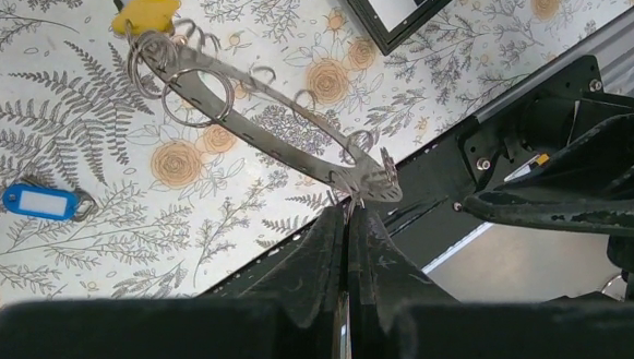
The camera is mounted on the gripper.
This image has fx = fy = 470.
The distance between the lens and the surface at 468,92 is 47.2 cm.
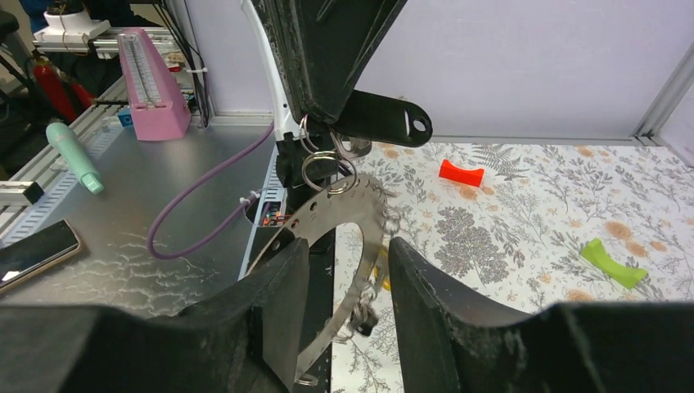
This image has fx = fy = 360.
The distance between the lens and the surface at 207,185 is 62.9 cm.
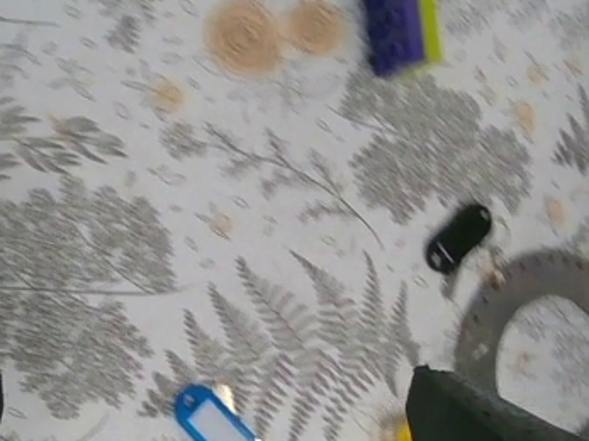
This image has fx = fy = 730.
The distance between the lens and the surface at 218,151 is 35.9 cm.
